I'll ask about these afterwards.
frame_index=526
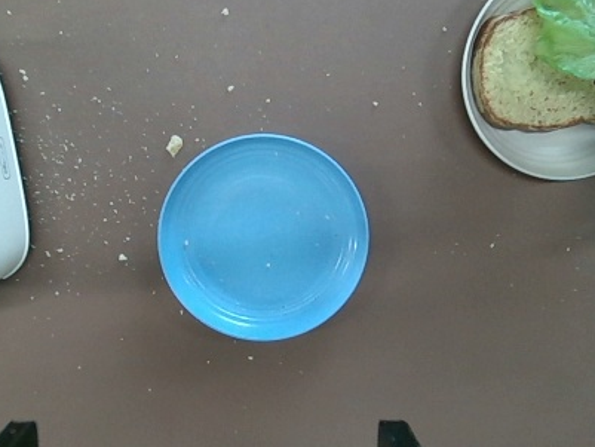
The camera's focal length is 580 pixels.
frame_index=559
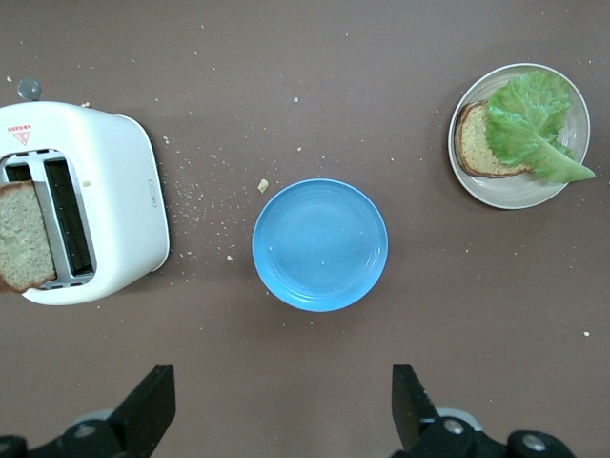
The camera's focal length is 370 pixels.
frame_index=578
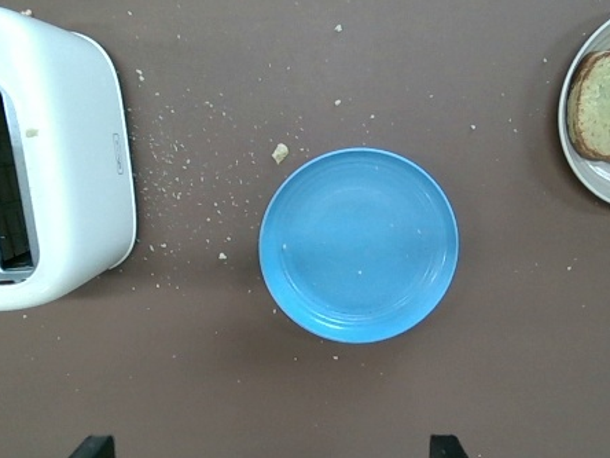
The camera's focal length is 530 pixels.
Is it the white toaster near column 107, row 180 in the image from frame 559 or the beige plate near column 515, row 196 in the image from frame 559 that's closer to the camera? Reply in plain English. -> I'd say the white toaster.
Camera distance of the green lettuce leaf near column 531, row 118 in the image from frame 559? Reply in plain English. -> Somewhere near 48.2 centimeters.
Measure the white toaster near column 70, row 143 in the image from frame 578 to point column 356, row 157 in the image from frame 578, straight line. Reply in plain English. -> About 25.6 centimeters apart.
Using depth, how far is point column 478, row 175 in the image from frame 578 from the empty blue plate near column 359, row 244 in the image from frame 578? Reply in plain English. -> My estimate is 13.9 centimeters.
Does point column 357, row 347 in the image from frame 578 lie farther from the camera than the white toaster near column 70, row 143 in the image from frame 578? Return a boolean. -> true
